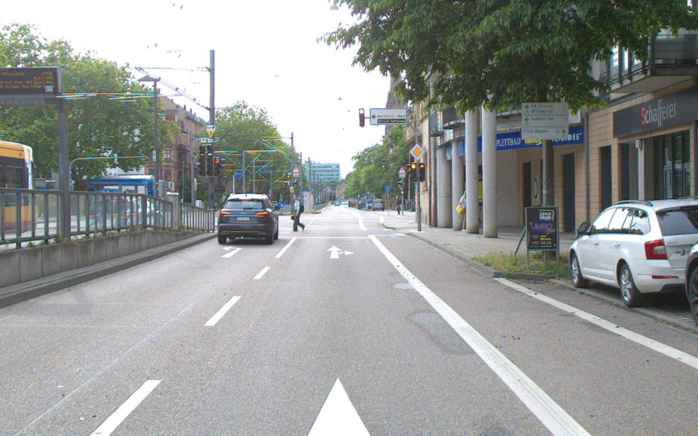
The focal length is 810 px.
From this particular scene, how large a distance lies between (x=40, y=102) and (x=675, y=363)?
1244 cm

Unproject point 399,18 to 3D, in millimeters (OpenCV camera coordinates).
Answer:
(1058, -3982, 16825)

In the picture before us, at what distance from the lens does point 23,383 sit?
6.75m

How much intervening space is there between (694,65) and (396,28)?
764 centimetres

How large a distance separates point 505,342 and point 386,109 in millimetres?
29771

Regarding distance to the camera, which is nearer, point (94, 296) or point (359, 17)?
point (94, 296)

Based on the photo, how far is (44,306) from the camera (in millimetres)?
11308

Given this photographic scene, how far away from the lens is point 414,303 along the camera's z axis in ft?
39.2

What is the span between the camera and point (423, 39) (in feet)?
52.1

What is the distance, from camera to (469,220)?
108 ft

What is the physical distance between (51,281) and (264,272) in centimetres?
476

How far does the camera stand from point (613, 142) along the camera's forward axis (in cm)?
2639

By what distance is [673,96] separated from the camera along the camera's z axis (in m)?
21.3

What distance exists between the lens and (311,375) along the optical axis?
7.07 metres

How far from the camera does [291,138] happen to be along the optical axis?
257 feet

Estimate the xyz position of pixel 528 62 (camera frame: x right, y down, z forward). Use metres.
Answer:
(3.94, -3.25, 17.68)

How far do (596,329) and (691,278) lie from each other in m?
1.39

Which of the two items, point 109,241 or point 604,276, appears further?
point 109,241

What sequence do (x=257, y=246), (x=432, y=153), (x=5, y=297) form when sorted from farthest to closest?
(x=432, y=153), (x=257, y=246), (x=5, y=297)

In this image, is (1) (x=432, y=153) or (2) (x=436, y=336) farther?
(1) (x=432, y=153)

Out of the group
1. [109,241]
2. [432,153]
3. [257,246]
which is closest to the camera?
[109,241]

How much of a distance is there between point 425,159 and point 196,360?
37.7 meters

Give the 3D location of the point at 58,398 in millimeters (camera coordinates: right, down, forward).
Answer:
(-2229, 1321, 6252)
